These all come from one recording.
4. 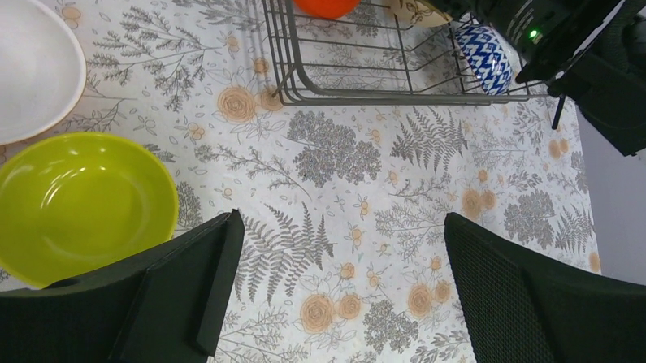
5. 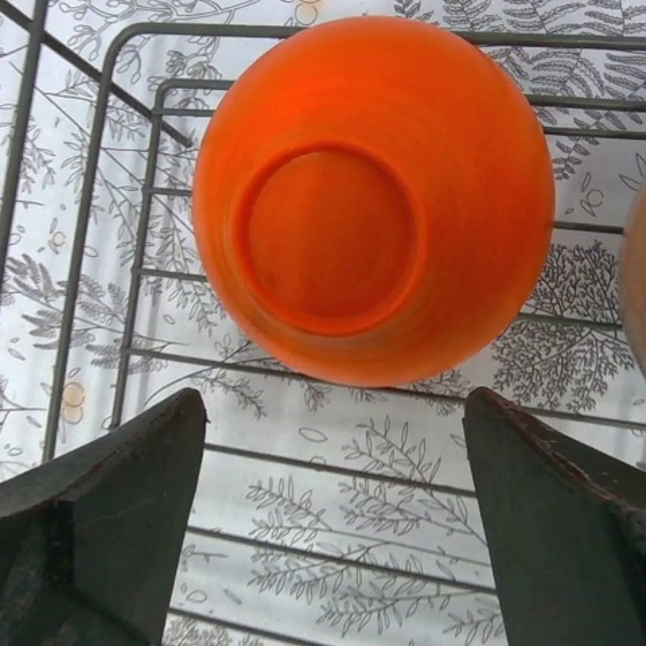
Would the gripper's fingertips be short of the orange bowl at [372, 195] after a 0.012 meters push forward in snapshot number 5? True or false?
true

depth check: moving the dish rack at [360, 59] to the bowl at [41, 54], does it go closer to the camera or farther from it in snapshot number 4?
closer

